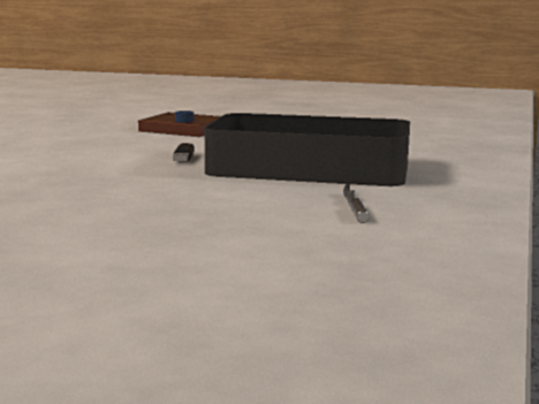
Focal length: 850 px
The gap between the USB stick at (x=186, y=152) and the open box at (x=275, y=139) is 0.8 inches.
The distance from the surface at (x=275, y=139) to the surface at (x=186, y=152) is 3.9 inches.
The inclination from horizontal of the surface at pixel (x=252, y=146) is 90 degrees.
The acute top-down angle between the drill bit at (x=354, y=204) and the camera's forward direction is 3 degrees.
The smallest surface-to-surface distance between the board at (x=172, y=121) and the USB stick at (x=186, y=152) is 3.2 inches.
